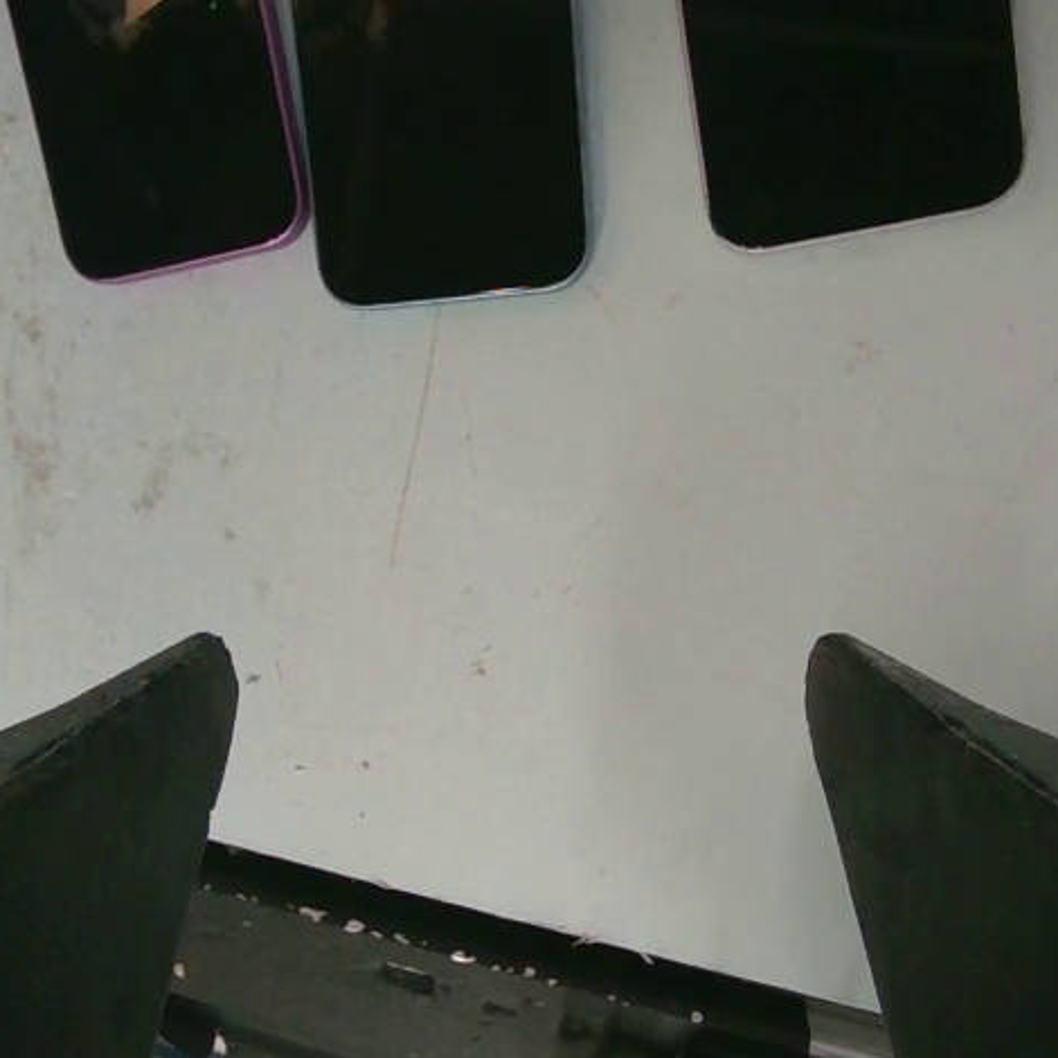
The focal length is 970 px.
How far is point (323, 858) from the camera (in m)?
0.283
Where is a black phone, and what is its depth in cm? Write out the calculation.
Location: (854, 91)
Endpoints: (699, 127), (1018, 98)
Size in pixels = √((1018 − 699)² + (127 − 98)²) = 320 px
Physical size ≈ 6.9 cm
Distance = focal length × physical size ÷ size in pixels = 970 × 6.9 ÷ 320 = 20.9 cm
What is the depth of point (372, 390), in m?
0.257
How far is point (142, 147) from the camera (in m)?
0.251
